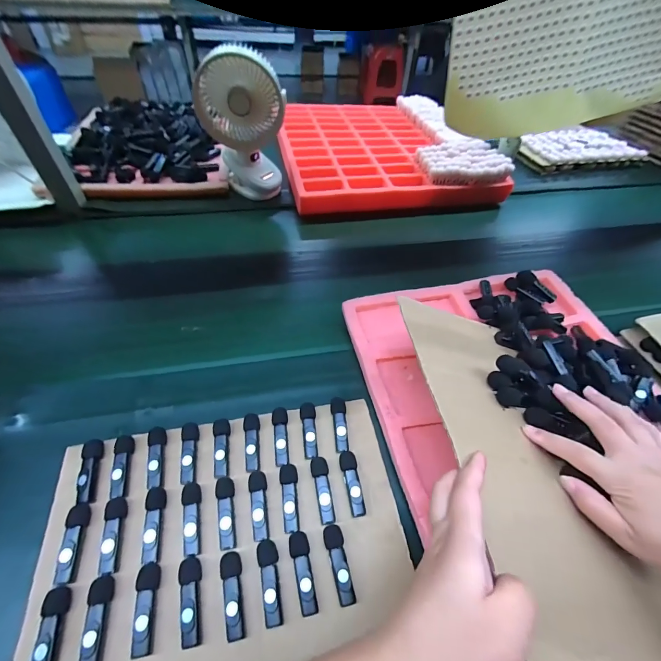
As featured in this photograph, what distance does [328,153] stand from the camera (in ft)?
2.575

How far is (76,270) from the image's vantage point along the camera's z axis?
96.1 centimetres

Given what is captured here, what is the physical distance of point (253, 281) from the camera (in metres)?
0.823

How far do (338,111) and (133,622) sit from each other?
113.6 cm

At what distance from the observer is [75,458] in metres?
0.369

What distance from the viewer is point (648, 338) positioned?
0.492 meters

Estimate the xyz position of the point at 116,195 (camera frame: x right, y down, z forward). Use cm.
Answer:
(-44.1, -27.8, 70.3)

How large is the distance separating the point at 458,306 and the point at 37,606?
0.579 meters

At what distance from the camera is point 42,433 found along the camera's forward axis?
0.377 metres

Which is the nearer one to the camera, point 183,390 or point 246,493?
point 246,493

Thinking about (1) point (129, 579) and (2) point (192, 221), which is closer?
(1) point (129, 579)

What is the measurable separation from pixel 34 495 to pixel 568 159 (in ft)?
4.096

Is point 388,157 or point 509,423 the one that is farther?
point 388,157

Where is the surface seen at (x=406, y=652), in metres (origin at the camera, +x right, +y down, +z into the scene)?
(0.038, 0.162, 0.171)

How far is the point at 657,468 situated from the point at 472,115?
1.085 feet

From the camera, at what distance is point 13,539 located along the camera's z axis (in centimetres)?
34.6

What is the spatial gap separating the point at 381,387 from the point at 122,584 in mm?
328

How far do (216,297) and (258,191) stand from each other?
0.874 feet

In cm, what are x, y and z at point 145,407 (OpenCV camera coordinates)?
(-22.8, 9.5, 42.1)

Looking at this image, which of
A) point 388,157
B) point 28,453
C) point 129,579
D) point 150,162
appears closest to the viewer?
point 129,579

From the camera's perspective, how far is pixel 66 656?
0.287 m

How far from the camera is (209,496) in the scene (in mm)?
359

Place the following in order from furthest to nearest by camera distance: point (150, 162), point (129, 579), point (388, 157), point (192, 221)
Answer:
point (192, 221) → point (388, 157) → point (150, 162) → point (129, 579)
